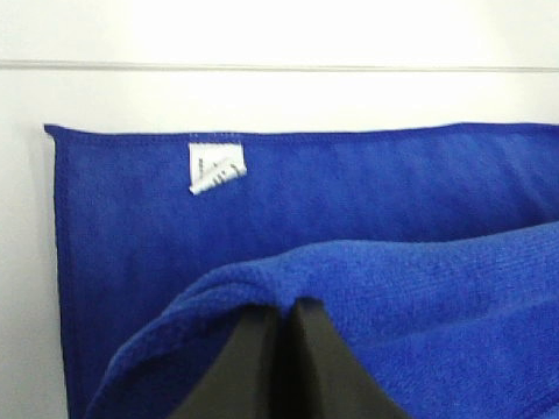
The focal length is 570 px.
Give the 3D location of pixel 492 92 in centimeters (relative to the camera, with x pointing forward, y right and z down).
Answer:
(34.6, 12.8, -7.1)

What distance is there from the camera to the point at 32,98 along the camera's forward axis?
0.787 feet

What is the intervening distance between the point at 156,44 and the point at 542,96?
0.24m

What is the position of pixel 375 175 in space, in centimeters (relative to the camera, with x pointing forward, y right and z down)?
(28.9, 4.8, -1.7)

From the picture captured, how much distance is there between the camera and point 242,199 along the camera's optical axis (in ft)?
0.84

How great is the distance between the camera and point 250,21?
0.973ft

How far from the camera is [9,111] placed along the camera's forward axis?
23.5 cm

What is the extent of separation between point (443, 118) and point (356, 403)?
26.9 cm

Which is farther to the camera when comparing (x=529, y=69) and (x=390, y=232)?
(x=529, y=69)

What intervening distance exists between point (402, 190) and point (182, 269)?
122mm

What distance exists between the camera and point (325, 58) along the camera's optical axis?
0.31m

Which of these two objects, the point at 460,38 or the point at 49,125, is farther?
the point at 460,38

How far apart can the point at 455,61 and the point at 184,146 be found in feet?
0.60

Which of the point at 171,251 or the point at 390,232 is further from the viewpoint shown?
the point at 390,232

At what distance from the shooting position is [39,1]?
257mm

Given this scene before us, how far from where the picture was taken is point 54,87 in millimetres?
245

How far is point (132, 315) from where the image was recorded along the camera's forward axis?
221 mm

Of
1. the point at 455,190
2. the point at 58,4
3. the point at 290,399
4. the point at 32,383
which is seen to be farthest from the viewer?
the point at 455,190

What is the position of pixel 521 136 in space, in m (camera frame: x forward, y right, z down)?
(0.341, 0.143, -0.043)

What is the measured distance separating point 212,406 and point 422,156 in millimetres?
248

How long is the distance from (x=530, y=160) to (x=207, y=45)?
19.7cm

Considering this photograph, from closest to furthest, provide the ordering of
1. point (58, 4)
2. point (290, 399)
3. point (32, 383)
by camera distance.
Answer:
1. point (290, 399)
2. point (32, 383)
3. point (58, 4)

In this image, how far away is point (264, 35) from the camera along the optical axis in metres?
0.30
